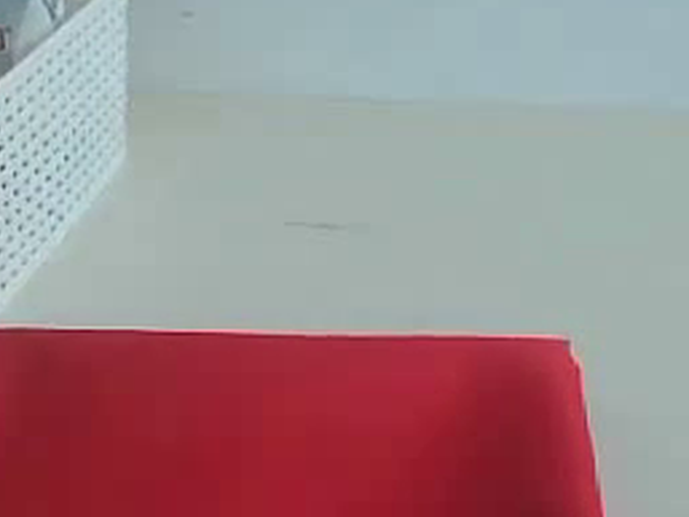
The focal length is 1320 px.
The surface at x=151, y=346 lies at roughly 45.6cm from the camera.
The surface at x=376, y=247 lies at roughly 55.2cm from the camera.
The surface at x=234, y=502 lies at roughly 39.3cm from the camera.
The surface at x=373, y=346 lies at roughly 46.0cm from the camera.
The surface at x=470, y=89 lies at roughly 68.2cm from the camera.
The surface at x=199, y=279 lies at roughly 52.9cm from the camera.
